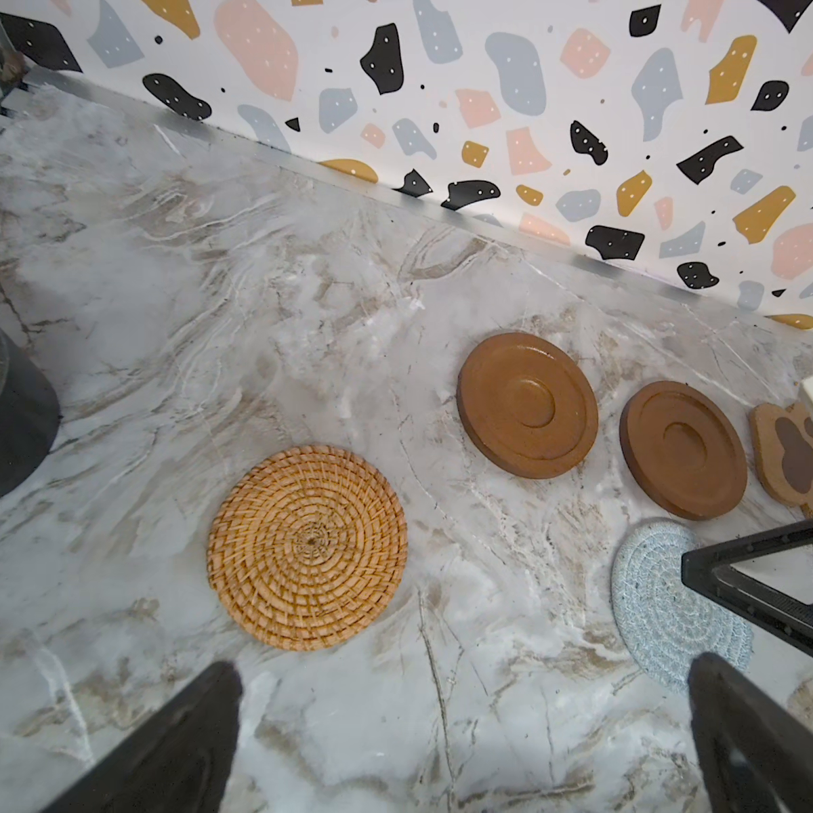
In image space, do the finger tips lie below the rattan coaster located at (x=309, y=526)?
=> yes
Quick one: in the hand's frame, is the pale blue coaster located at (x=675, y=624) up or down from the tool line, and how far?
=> down by 0.156 m
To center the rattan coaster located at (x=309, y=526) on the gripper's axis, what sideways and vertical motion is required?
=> left by 0.085 m, down by 0.078 m
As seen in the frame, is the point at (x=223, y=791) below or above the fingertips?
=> below
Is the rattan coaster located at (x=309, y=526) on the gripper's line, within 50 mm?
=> no
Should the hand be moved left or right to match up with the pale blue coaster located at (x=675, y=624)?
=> right
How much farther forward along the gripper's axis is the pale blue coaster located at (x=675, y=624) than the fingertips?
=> 0.152 m
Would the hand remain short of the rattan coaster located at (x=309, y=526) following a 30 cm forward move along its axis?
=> no
